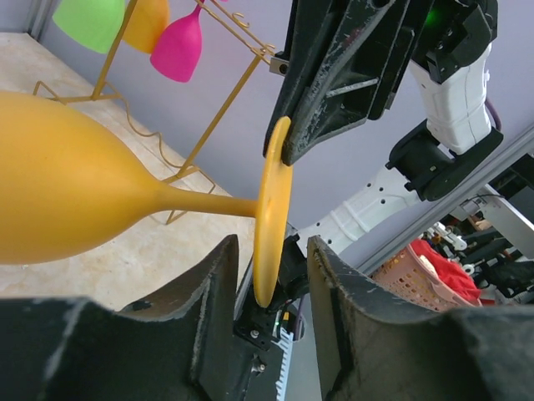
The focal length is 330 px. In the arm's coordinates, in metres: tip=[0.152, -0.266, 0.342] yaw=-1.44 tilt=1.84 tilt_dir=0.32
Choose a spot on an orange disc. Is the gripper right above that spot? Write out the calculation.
Orange disc: at (275, 190)
Spot straight below the gripper: (273, 243)
Gap right in the image ≈ -0.015 m
Gap up in the image ≈ -0.001 m
Image right, in the arm's axes = (cos(yaw), sin(yaw)) = (cos(-1.44), sin(-1.44)) = (0.130, -0.991)
Image up, in the arm's axes = (-sin(yaw), cos(yaw)) = (0.991, 0.130)
Move = gap right · image right + gap up · image up = -0.015 · (0.130, -0.991) + (-0.001) · (0.991, 0.130) = (-0.003, 0.015) m
Target = tip + move = (0.152, -0.266) + (-0.003, 0.015) = (0.149, -0.251) m
Distance to move = √((-0.003)² + 0.015²) = 0.015 m
Lined up (within 0.02 m)? 0.015 < 0.02, so yes
